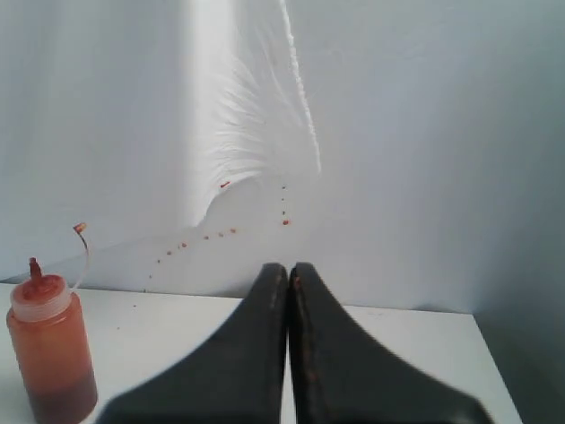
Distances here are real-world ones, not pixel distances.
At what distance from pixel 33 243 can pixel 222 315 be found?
321 mm

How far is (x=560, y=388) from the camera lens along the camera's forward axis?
0.740 metres

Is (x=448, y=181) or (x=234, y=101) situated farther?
(x=448, y=181)

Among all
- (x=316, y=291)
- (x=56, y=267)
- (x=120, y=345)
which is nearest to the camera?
(x=316, y=291)

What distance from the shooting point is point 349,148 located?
0.591m

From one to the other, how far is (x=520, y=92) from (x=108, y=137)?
0.525 metres

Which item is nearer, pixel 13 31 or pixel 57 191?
pixel 13 31

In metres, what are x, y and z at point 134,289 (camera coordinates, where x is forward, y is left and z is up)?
(0.734, 0.242, -0.128)

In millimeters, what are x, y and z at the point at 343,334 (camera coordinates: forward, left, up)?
(80, -11, -22)

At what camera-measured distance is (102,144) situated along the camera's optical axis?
0.598 metres

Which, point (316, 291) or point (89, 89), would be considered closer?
point (316, 291)

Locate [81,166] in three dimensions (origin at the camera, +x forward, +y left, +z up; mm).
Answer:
(621, 282, 64)

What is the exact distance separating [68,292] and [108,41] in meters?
0.294

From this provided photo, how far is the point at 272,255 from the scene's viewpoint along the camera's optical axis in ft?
2.249

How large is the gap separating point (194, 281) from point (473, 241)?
1.407 ft

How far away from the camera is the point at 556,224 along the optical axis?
0.615 meters

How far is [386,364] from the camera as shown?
6.9 cm

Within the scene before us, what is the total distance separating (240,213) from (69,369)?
289 millimetres

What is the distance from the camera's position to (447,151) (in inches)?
22.90

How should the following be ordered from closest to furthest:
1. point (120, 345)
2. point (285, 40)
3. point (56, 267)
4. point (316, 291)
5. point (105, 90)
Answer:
1. point (316, 291)
2. point (285, 40)
3. point (105, 90)
4. point (120, 345)
5. point (56, 267)

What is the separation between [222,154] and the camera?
0.579 metres

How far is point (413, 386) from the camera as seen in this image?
61mm

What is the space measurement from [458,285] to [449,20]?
0.385m
